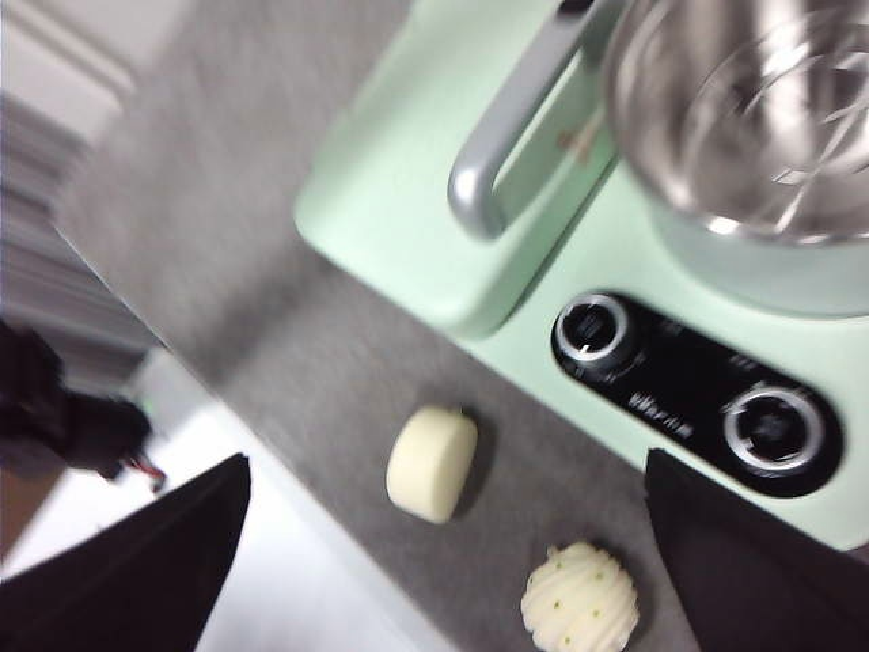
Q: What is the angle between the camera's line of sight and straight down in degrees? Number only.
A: 34
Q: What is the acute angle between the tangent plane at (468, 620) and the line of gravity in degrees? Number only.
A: 90
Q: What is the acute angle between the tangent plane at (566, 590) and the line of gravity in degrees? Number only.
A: 84
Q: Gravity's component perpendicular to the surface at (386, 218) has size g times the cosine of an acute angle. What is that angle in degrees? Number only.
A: 1
